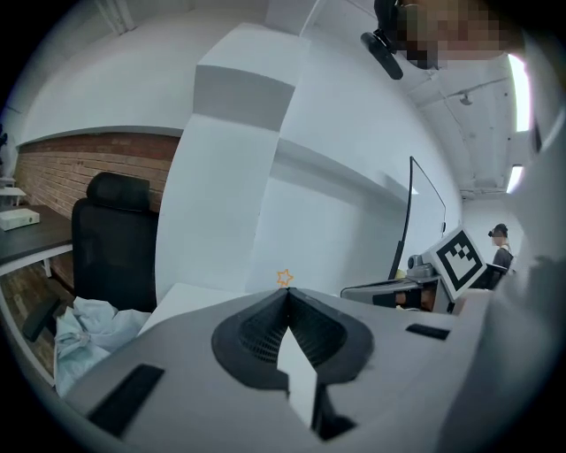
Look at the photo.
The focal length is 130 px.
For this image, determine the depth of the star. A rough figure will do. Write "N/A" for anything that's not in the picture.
79 centimetres.

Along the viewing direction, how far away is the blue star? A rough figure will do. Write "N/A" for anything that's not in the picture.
N/A

